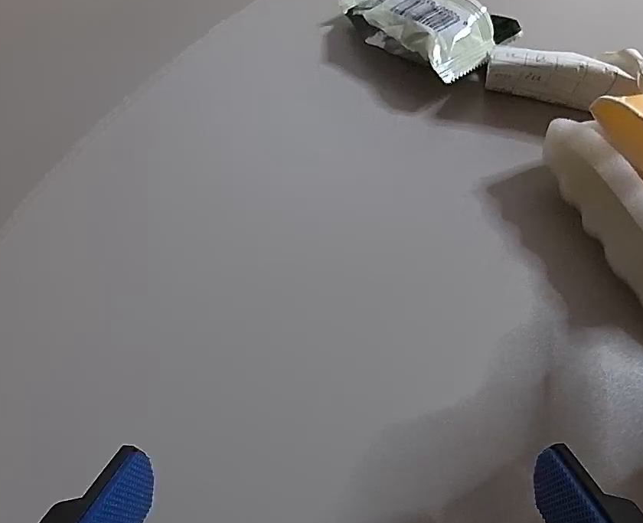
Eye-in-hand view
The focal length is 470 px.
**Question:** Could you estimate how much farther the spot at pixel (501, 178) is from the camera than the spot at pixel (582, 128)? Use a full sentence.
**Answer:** The difference in camera distance, the spot at pixel (501, 178) minus the spot at pixel (582, 128), is 3.0 centimeters.

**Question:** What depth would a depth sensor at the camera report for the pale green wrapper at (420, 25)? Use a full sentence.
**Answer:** The pale green wrapper at (420, 25) lies at roughly 21.8 centimeters from the camera.

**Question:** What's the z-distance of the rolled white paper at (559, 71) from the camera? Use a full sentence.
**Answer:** The rolled white paper at (559, 71) lies at roughly 19.1 centimeters from the camera.

